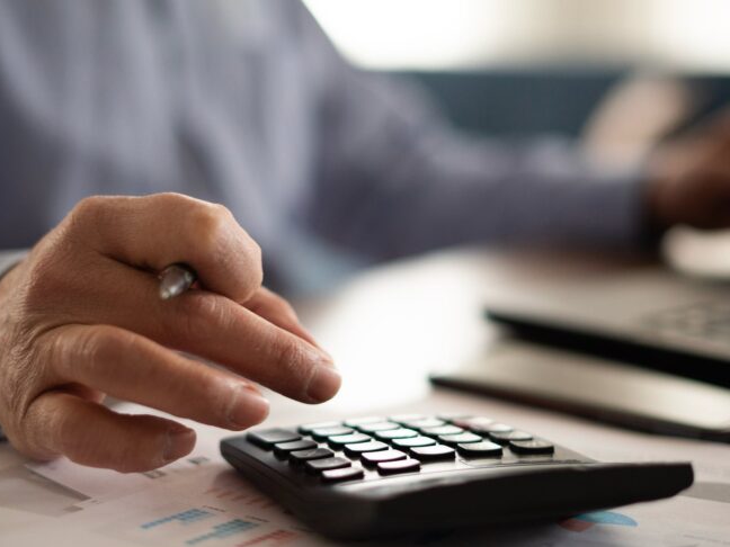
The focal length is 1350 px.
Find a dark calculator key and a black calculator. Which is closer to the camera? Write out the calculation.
Dark calculator key: pixel (272, 437), depth ≈ 44.3 cm
Black calculator: pixel (436, 473), depth ≈ 39.9 cm
Depths: 39.9 < 44.3
Answer: black calculator
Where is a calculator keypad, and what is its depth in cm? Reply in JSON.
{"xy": [402, 446], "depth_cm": 42.5}
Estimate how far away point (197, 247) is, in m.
0.424
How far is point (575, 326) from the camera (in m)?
0.635
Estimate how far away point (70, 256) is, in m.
0.442
